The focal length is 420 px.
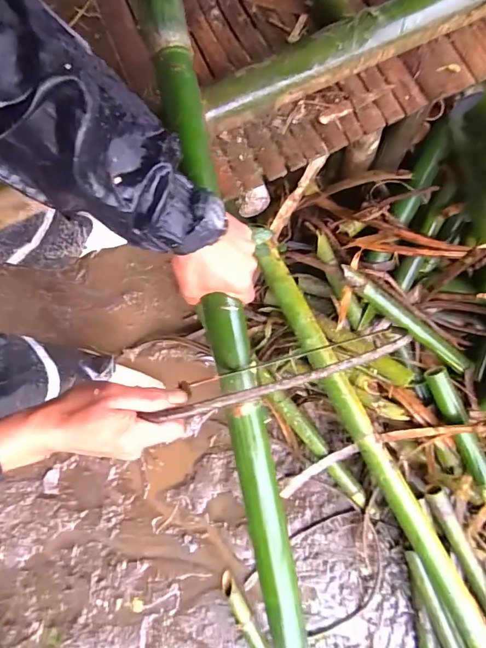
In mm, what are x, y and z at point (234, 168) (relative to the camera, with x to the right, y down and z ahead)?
(-12, -215, 587)

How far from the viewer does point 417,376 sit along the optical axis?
94.9cm

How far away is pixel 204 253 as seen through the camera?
1.485 ft

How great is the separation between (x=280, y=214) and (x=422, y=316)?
39.1cm

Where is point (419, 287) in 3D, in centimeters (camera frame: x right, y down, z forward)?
(39.3, -8.1, 94.5)

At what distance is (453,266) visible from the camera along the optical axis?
0.882 meters

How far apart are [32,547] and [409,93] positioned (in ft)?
4.099

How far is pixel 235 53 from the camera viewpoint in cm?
61.7

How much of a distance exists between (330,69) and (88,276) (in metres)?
0.854

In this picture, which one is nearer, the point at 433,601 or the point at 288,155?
the point at 288,155

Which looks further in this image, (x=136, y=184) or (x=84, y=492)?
(x=84, y=492)

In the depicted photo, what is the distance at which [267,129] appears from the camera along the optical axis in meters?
0.590

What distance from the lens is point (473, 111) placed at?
0.757 m

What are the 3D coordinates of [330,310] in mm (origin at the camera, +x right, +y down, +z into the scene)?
(212, -32, 1027)

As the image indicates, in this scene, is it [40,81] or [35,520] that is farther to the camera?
[35,520]

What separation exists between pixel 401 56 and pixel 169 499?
3.344ft

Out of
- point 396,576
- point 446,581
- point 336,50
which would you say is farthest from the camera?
point 396,576

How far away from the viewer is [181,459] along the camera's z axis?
1.075 m

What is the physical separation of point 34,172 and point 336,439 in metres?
0.899

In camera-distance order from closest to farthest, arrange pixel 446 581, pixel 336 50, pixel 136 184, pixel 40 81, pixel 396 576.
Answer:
pixel 40 81 < pixel 136 184 < pixel 336 50 < pixel 446 581 < pixel 396 576

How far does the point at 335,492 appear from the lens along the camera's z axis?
1010 mm

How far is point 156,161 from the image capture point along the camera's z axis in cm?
37.2

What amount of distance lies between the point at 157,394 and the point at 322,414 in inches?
27.70
